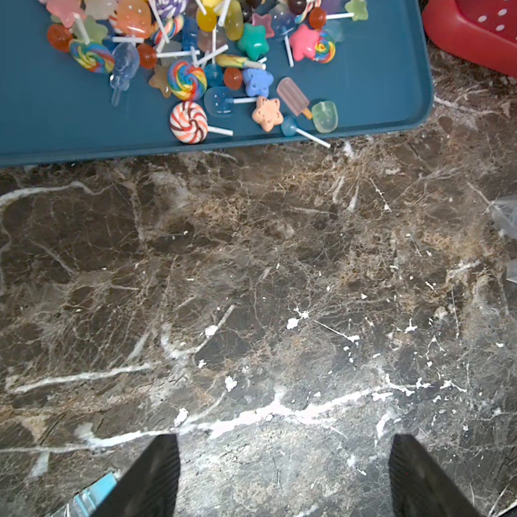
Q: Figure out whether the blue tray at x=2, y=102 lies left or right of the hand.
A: Left.
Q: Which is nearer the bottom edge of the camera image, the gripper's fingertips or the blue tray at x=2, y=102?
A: The gripper's fingertips.
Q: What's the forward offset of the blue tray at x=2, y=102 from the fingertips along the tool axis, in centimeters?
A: Roughly 17.1 cm.
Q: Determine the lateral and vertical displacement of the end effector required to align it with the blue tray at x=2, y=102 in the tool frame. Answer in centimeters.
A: 17.8 cm to the left, 7.7 cm up.
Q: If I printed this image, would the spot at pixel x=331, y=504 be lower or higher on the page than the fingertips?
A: Lower.
